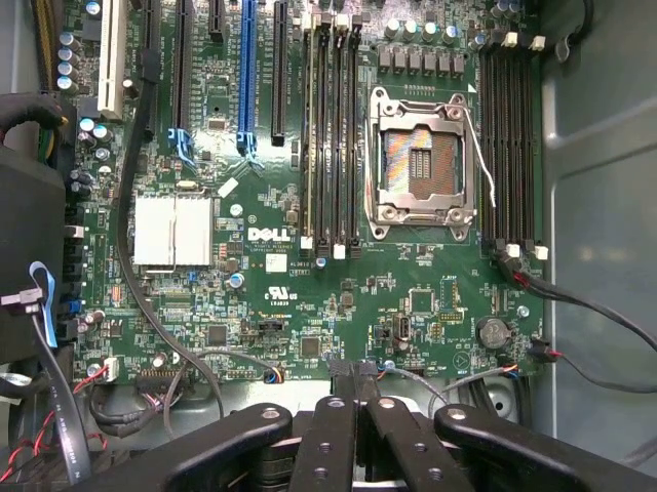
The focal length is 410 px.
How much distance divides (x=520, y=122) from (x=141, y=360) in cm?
29.9

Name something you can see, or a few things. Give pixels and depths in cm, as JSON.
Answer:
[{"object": "green motherboard", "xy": [309, 297], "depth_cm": 26.1}]

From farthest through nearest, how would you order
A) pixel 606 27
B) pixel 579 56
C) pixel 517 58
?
pixel 517 58 > pixel 579 56 > pixel 606 27

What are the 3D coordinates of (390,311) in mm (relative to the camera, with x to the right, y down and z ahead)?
(42, 40, 267)

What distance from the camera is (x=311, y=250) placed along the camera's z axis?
26.1 cm

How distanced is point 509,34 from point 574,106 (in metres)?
0.064

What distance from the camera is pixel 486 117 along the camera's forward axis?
27.7 cm

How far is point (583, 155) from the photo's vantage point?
0.252 meters

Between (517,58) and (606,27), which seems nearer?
(606,27)

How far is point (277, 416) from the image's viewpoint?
9.9cm

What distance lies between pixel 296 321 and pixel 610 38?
25.4 cm

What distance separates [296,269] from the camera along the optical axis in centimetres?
26.0

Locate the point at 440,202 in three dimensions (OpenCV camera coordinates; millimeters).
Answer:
(75, -32, 268)

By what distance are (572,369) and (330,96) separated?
0.237 m

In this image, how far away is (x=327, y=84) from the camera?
0.874ft

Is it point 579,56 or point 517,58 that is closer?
point 579,56

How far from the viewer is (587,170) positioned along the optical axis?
0.811 ft

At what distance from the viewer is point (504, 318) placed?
27.7 centimetres
